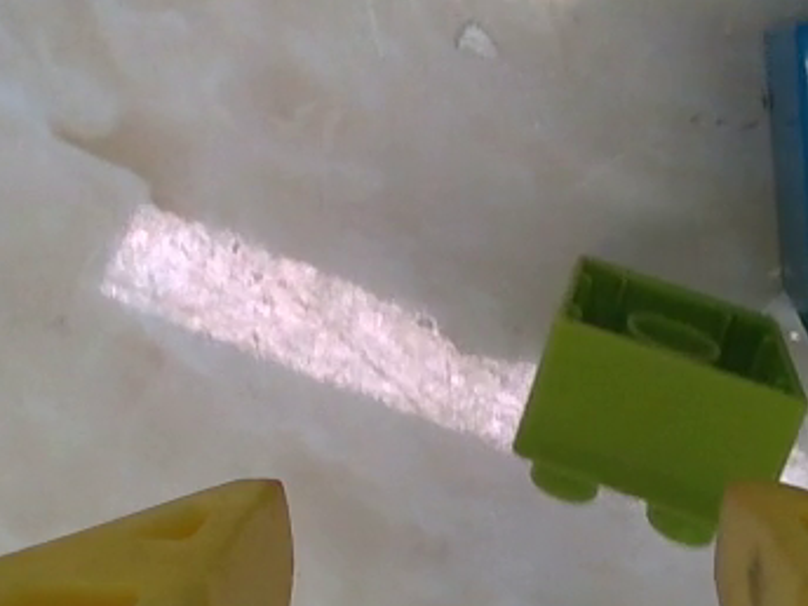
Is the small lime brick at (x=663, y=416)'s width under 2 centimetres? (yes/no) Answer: no
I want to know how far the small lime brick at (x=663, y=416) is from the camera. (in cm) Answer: 11.0
